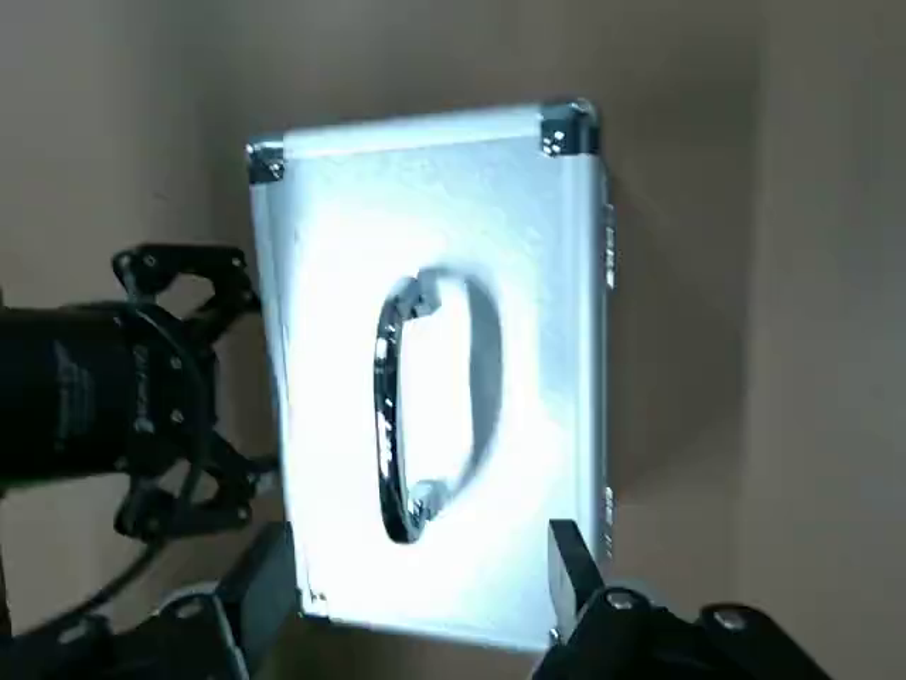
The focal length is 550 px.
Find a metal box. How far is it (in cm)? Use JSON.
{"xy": [432, 247], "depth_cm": 22.9}
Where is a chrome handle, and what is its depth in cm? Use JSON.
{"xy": [406, 509], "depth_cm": 21.4}
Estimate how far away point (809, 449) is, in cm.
35.1
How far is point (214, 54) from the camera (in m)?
0.409
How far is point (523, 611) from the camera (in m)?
0.253
